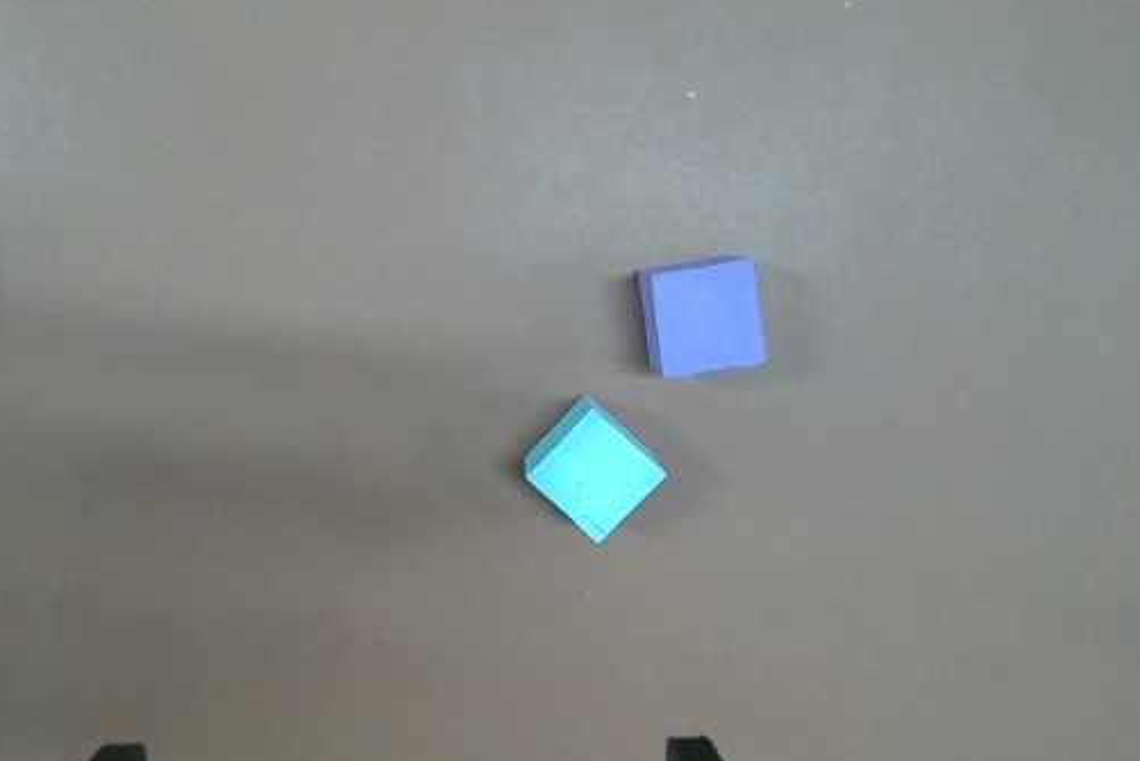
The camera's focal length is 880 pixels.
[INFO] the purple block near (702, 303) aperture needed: 63 millimetres.
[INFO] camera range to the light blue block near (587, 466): 524 millimetres.
